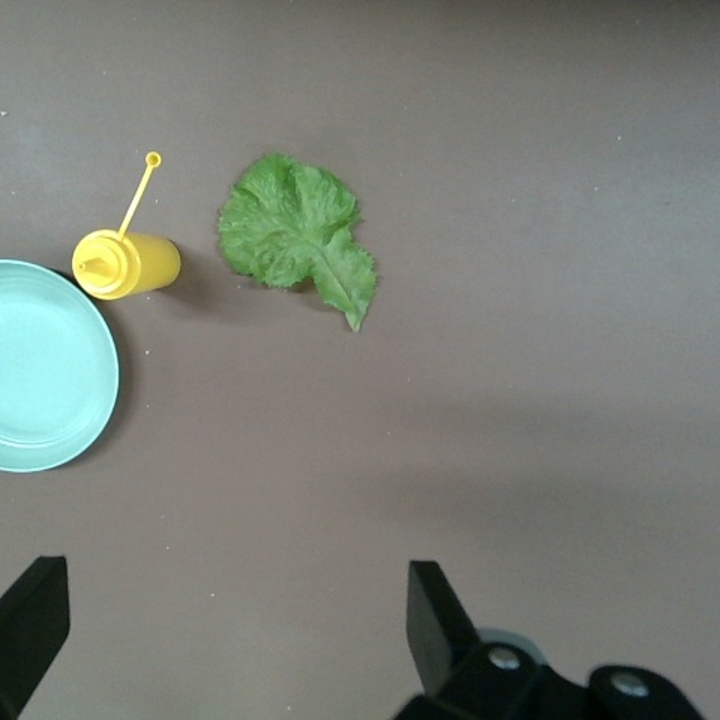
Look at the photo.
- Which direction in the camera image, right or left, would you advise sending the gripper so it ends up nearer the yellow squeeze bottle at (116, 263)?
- left
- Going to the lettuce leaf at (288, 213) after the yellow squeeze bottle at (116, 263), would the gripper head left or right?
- right
